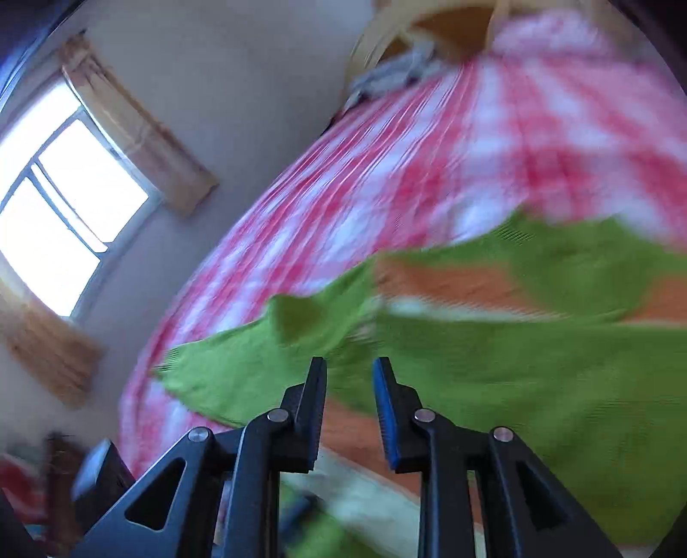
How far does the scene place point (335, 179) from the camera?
0.454m

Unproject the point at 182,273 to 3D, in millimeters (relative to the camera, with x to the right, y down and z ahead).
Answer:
(-916, -126, 1273)

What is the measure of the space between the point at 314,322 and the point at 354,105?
129.5 centimetres

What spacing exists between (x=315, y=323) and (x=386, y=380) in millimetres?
144

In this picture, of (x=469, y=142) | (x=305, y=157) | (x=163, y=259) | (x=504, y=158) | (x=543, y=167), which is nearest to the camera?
(x=543, y=167)

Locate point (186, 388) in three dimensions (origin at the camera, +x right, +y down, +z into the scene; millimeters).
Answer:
(-228, 131, 309)

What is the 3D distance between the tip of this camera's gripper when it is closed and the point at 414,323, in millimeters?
59

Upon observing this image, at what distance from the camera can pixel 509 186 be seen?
0.207 meters

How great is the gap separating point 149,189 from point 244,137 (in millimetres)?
687

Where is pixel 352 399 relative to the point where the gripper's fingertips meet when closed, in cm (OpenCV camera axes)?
(0.3, 3.2, 3.5)

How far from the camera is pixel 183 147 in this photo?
3.616ft

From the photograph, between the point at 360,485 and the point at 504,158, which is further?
the point at 504,158

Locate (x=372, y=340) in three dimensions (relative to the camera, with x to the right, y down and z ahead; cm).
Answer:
(1.9, 3.1, 18.4)

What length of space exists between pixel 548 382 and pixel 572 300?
56mm

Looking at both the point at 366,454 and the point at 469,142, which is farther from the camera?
the point at 469,142

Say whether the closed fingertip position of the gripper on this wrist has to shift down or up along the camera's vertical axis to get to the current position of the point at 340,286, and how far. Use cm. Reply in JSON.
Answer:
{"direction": "up", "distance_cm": 4.6}

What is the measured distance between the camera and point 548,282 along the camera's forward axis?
133 millimetres

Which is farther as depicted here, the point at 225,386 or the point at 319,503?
the point at 225,386

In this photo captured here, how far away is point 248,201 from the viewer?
1485 millimetres

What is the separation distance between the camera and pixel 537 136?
8.87 inches

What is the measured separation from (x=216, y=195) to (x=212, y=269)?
3.374 ft

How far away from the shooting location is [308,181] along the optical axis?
1.828 feet

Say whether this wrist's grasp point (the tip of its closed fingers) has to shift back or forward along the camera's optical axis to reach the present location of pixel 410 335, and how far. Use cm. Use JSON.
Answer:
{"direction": "forward", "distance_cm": 3.0}

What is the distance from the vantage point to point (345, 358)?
0.190 metres

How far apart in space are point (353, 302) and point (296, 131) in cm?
190.8

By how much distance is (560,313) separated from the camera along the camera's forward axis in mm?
117

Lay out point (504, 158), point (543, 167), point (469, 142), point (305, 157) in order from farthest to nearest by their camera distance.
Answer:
point (305, 157), point (469, 142), point (504, 158), point (543, 167)
